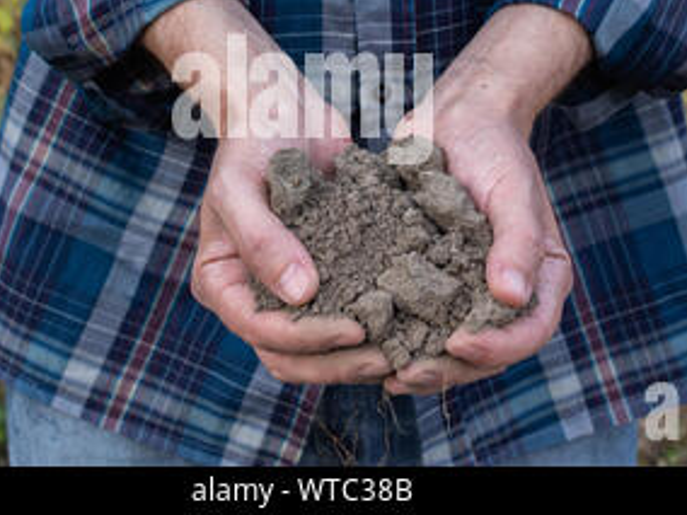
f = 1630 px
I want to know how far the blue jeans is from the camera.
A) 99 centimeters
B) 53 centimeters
A)

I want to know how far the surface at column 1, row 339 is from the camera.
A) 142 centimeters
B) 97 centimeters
B)

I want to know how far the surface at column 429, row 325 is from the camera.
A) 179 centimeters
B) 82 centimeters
B)

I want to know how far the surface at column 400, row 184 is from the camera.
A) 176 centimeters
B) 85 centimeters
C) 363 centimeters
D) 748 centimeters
B)

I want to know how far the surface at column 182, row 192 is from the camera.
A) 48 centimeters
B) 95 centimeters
B)

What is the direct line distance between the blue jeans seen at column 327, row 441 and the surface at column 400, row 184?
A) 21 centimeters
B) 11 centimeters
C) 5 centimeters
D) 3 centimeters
A)

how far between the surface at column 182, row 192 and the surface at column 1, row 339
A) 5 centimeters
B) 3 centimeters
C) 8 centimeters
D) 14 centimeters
D)

